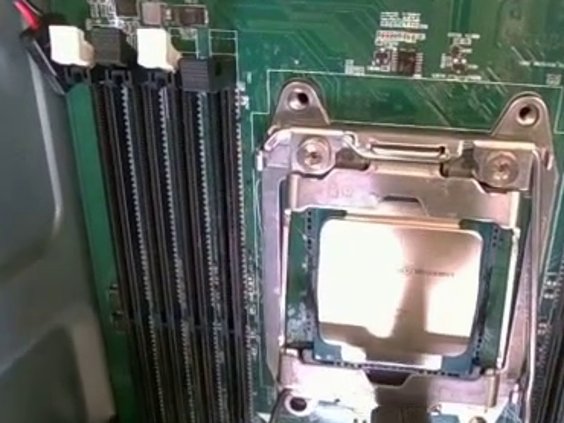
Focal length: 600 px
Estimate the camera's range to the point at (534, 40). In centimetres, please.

Approximately 13.8 centimetres.

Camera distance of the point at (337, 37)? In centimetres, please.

That's 14.9 centimetres.

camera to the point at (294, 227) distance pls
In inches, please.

Looks like 6.5 inches.

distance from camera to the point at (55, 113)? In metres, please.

That's 0.168 metres.

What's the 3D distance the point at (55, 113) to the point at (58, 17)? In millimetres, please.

Somewhere around 26 millimetres.

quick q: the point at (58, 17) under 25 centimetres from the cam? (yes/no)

Yes.

